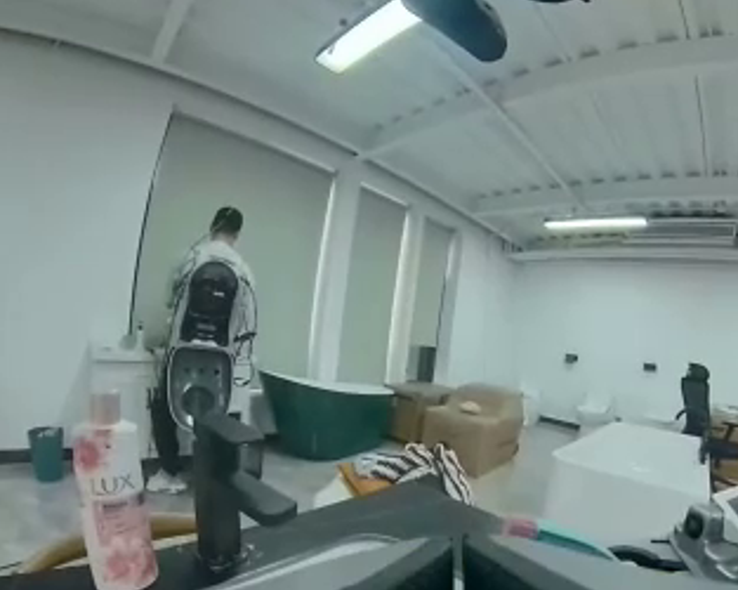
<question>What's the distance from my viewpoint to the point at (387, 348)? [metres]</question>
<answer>~3.823 m</answer>
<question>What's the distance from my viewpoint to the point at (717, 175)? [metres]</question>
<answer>~2.161 m</answer>
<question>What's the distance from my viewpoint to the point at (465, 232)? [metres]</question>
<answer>~4.377 m</answer>
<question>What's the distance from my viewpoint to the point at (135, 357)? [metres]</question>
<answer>~1.925 m</answer>
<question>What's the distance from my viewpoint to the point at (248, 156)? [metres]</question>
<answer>~2.932 m</answer>
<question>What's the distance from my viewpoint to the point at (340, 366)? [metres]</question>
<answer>~3.443 m</answer>
